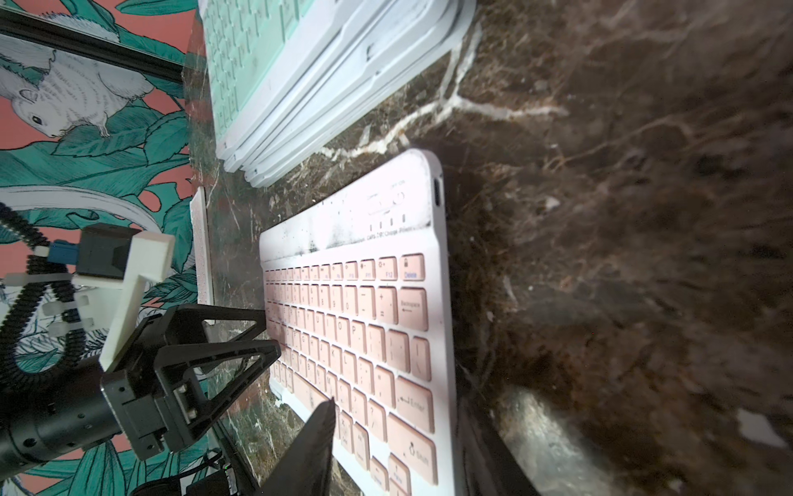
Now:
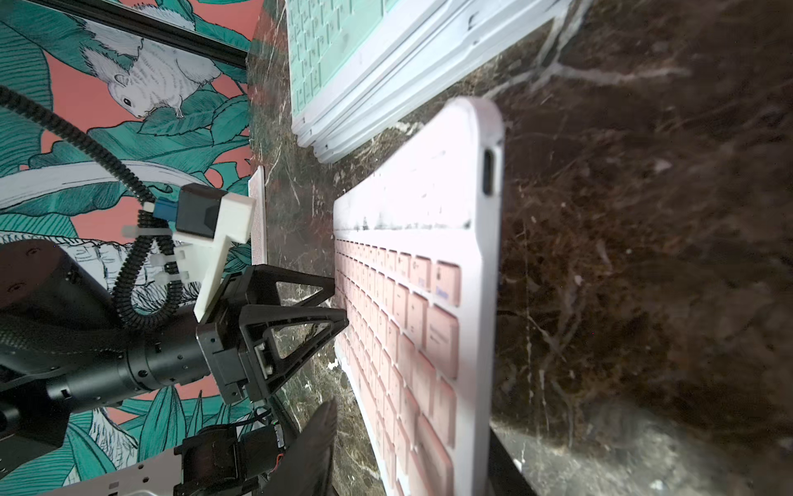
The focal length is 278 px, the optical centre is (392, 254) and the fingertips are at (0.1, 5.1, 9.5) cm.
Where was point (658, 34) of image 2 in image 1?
[539, 73]
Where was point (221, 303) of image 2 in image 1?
[134, 348]
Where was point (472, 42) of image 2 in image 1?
[375, 73]
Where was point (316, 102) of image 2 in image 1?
[236, 127]
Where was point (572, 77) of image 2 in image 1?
[470, 110]
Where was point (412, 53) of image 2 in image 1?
[319, 81]
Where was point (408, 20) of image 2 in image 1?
[307, 48]
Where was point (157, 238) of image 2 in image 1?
[52, 284]
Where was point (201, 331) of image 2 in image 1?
[107, 381]
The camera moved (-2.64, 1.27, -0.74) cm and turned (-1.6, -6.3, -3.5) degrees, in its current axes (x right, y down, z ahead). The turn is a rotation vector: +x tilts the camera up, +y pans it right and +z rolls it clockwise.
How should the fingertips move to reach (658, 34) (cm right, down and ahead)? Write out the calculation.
Match in image 1: (539, 73)
Lens distortion: small
With the camera's turn undone = (539, 73) rotated by (1.6, 6.3, 3.5) degrees = (597, 59)
Shift in x = 597 - 658 = -61 px
Pixels from centre = 597 - 392 = 205 px
Depth = (focal length × move right - pixels from centre × move ahead) / shift = (278 × (-2.64) - 205 × (-0.74)) / (-61) = (-733.92 - (-151.7)) / (-61) = -582.22 / (-61) = 9.5 cm
Right of the camera ≈ 9.2 cm
Down from the camera ≈ -7.1 cm
From the fingertips = (right, down, depth) - fingertips = (9.2, -7.1, 9.5) - (0.1, 5.1, 9.5) = (9.1, -12.2, 0.0) cm
Would the fingertips close on that exact spot? no
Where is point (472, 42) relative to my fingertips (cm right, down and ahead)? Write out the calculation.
Match in image 1: (375, 73)
Lens distortion: small
With the camera's turn undone = (375, 73) rotated by (1.6, 6.3, 3.5) degrees = (417, 62)
Shift in x = 417 - 472 = -55 px
Pixels from centre = 417 - 392 = 25 px
Depth = (focal length × move right - pixels from centre × move ahead) / shift = (278 × (-2.64) - 25 × (-0.74)) / (-55) = (-733.92 - (-18.5)) / (-55) = -715.42 / (-55) = 13.0 cm
Right of the camera ≈ 3.8 cm
Down from the camera ≈ -9.3 cm
From the fingertips = (right, down, depth) - fingertips = (3.8, -9.3, 13.0) - (0.1, 5.1, 9.5) = (3.7, -14.4, 3.5) cm
Would the fingertips close on that exact spot? no
